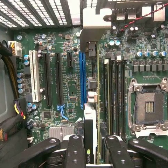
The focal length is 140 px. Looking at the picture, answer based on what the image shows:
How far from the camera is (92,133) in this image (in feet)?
0.41

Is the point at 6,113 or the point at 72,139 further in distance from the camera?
the point at 6,113

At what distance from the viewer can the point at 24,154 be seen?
0.267 ft

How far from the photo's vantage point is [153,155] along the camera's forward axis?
85 millimetres

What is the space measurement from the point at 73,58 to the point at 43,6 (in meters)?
0.09

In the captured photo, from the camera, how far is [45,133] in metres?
0.25

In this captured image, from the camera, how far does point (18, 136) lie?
20.0 centimetres

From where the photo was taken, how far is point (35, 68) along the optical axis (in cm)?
22.8

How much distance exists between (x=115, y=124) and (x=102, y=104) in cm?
4.3

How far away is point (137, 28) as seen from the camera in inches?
8.76

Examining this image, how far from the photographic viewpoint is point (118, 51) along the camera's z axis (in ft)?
0.78

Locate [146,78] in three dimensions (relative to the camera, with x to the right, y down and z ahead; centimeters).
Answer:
(10.8, -0.9, 24.1)

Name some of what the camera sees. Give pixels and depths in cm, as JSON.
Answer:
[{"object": "green motherboard", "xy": [58, 45], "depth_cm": 23.6}, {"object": "gpu", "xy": [89, 120], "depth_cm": 12.5}]

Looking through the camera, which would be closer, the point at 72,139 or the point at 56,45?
the point at 72,139

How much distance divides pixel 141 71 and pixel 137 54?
0.098 ft

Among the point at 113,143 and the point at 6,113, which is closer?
the point at 113,143

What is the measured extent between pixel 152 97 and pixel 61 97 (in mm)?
159

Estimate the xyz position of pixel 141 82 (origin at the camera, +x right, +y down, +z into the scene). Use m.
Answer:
(0.101, -0.003, 0.241)
